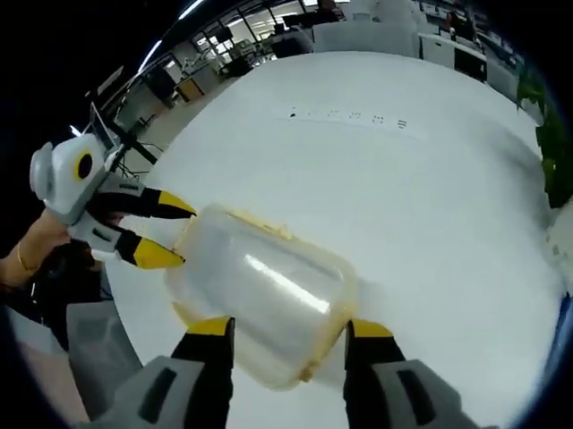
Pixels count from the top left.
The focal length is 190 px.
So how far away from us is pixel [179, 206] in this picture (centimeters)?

about 18.4 cm

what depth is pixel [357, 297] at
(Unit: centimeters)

about 16.8 cm

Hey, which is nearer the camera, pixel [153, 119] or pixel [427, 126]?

pixel [427, 126]

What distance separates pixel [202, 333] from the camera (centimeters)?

about 7.9 cm

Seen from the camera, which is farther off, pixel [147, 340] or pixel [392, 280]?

pixel [147, 340]

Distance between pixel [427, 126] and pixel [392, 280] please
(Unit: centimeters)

about 27.0 cm

